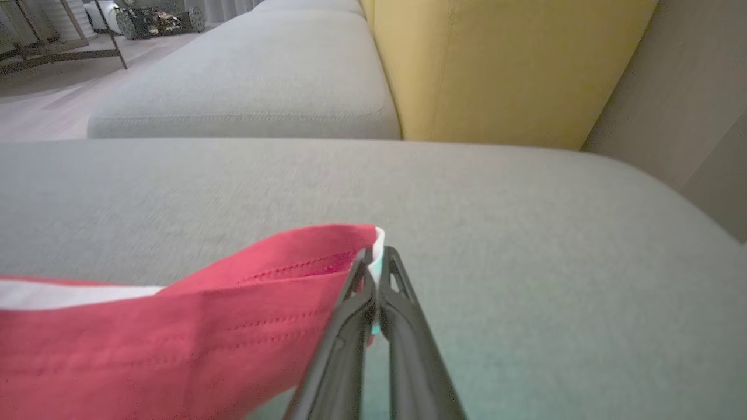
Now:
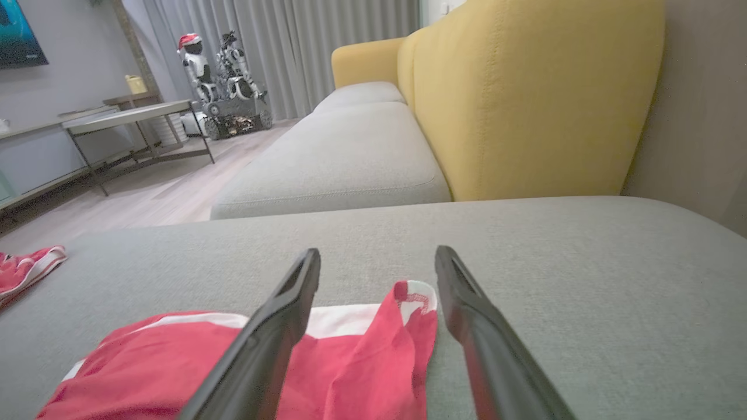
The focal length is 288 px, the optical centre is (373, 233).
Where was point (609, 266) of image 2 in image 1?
[573, 243]
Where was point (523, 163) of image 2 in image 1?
[485, 101]
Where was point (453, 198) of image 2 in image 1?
[401, 136]
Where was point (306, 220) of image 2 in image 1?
[194, 147]
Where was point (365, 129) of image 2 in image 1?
[306, 38]
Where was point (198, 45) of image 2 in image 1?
out of view
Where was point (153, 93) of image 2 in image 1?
out of view
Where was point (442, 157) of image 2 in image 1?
[395, 86]
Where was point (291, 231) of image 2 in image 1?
[166, 162]
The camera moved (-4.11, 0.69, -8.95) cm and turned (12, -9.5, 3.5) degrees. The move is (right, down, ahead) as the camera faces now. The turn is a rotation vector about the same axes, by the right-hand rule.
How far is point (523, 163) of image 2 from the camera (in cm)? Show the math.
Match in image 1: (485, 101)
Lens distortion: small
Corrected for the turn = (485, 101) rotated by (-12, 9.5, -3.5) degrees = (526, 154)
Parallax in y = 154 - 163 = -9 px, too small to triangulate
Estimated depth: about 51.7 cm
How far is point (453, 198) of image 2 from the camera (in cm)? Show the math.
Match in image 1: (401, 136)
Lens distortion: small
Corrected for the turn = (401, 136) rotated by (-12, 9.5, -3.5) degrees = (444, 195)
Parallax in x = 444 - 453 = -9 px, too small to triangulate
Estimated depth: about 67.8 cm
